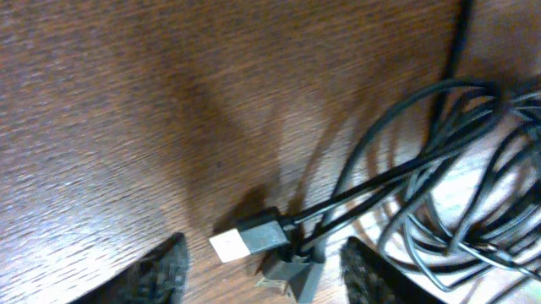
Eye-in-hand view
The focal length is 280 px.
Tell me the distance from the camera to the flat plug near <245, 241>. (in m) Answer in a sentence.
It's 0.105 metres away.
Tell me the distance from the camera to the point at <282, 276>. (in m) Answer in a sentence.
It's 0.119 metres away.
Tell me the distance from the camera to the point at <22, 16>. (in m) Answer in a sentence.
It's 0.068 metres away.
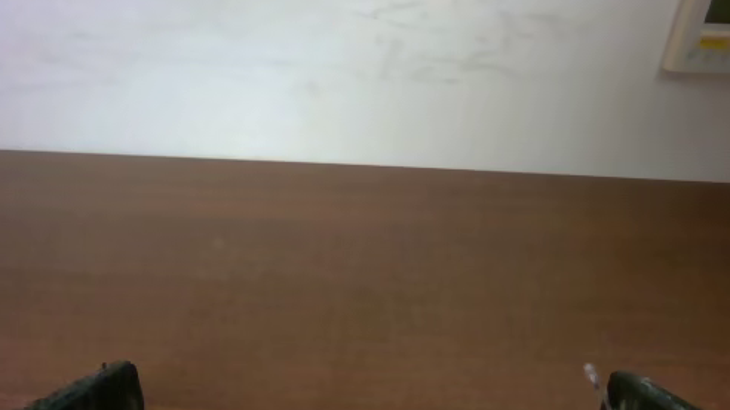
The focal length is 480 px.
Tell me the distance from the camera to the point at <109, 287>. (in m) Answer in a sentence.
It's 0.389 metres away.
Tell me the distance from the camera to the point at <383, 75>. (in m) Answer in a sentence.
It's 0.584 metres away.
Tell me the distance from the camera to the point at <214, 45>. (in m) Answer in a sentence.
It's 0.574 metres away.
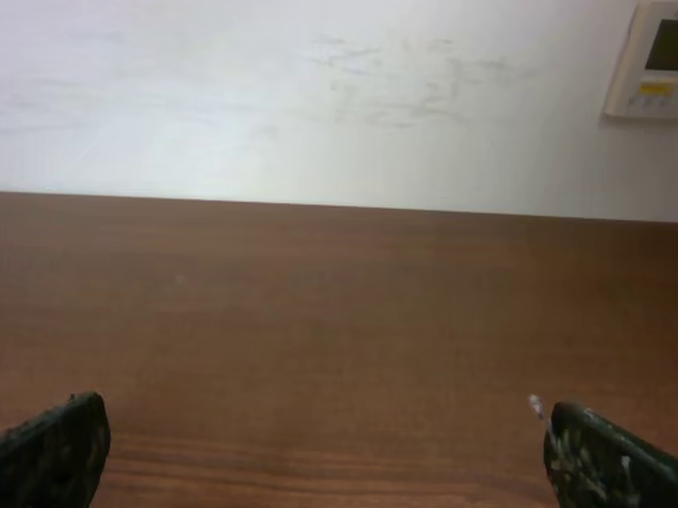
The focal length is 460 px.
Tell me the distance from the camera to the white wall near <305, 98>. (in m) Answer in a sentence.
It's 0.567 metres away.
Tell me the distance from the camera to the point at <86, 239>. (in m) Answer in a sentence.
It's 0.509 metres away.
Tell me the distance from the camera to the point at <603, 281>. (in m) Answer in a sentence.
It's 0.492 metres away.
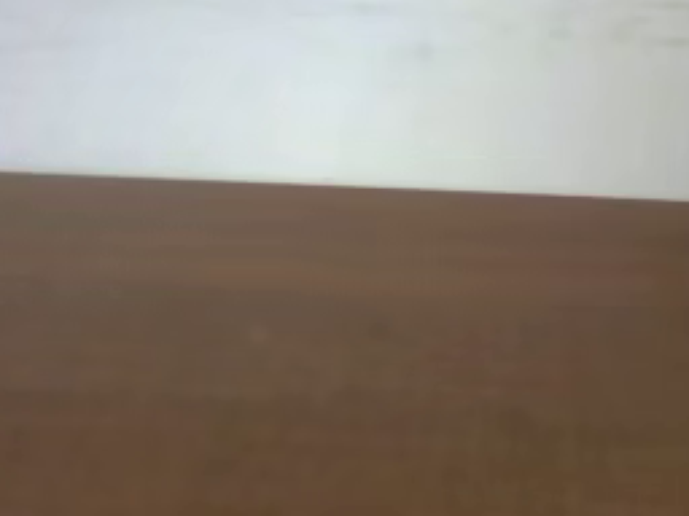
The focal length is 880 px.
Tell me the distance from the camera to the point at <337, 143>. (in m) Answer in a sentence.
It's 0.637 metres away.
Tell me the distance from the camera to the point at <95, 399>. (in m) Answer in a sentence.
It's 0.432 metres away.
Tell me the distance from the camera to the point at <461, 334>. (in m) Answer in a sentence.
It's 0.457 metres away.
